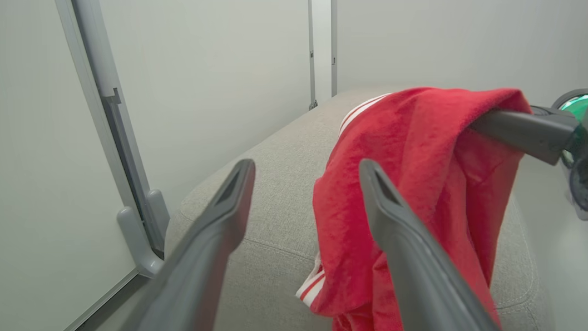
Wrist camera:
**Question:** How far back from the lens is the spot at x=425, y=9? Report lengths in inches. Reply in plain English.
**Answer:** The distance from the camera to the spot at x=425, y=9 is 40.6 in.

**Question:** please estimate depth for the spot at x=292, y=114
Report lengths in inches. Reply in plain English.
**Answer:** The camera is separated from the spot at x=292, y=114 by 53.7 in.

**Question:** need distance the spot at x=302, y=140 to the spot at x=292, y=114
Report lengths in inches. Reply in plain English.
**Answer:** A straight line from the spot at x=302, y=140 to the spot at x=292, y=114 would be 30.7 in long.

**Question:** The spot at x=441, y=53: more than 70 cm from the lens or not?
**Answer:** yep

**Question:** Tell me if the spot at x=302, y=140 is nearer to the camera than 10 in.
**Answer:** nope

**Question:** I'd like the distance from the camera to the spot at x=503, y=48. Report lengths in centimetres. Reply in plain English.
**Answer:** The camera sees the spot at x=503, y=48 at a depth of 96.0 cm.

